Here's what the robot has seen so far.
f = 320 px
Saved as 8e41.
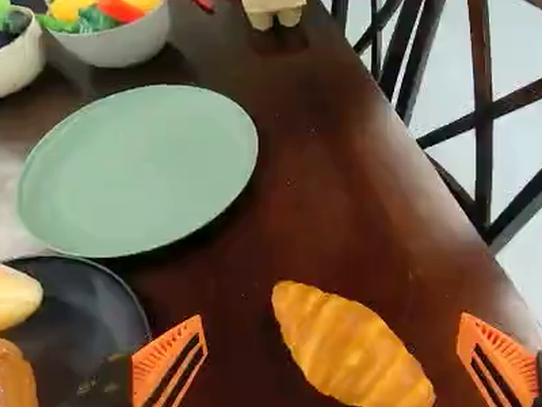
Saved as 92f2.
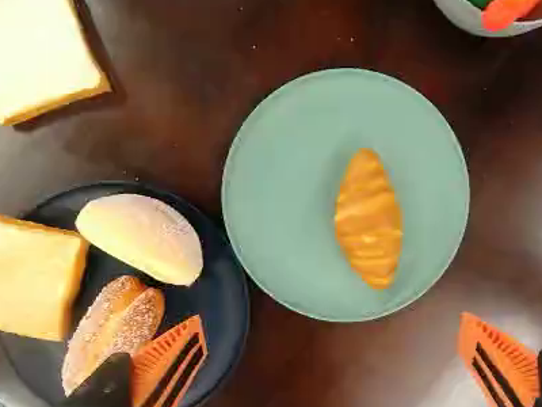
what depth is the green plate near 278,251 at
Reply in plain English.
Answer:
Its depth is about 13.3 inches.
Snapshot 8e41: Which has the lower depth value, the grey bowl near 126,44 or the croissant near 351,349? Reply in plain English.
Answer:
The croissant is closest.
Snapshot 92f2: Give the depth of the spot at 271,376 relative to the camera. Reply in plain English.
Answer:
It's about 13.7 inches away.
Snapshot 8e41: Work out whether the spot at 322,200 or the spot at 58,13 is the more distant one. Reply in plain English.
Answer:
The spot at 58,13 is more distant.
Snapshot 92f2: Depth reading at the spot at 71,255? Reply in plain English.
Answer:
Roughly 13.5 inches from the viewpoint.
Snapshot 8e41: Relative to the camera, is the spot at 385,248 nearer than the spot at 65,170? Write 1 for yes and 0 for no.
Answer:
1
